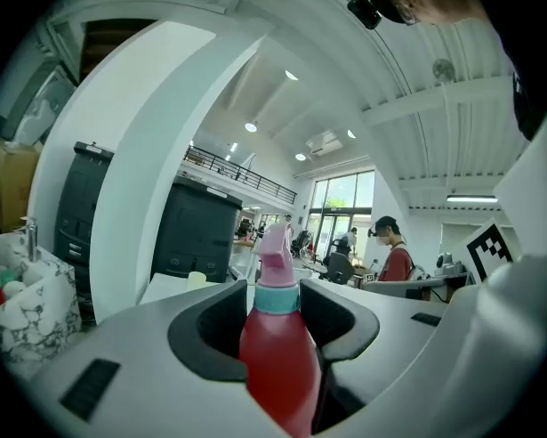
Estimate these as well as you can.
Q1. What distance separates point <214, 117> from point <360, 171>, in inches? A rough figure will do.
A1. 270 in

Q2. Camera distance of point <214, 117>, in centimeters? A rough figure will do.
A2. 477 cm

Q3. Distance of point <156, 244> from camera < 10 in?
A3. No

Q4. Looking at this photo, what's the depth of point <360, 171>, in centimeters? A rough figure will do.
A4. 520 cm

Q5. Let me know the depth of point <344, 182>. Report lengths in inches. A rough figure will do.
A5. 232 in

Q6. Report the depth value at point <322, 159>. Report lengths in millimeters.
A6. 6438 mm

